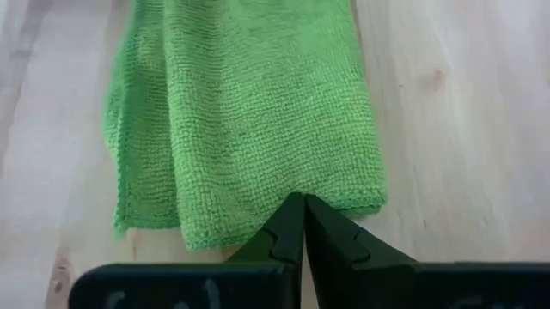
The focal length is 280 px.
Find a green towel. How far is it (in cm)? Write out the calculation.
Pixel: (239, 121)
Opposite edges: (104, 131), (367, 102)
Apparent span = √((367 − 104)² + (131 − 102)²) = 265 px
Actual span ≈ 10.8 cm
Depth = focal length × actual span ÷ apparent span = 280 × 10.8 ÷ 265 = 11.4 cm
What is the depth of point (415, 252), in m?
0.107
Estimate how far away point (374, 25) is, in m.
0.141
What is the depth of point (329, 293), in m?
0.071
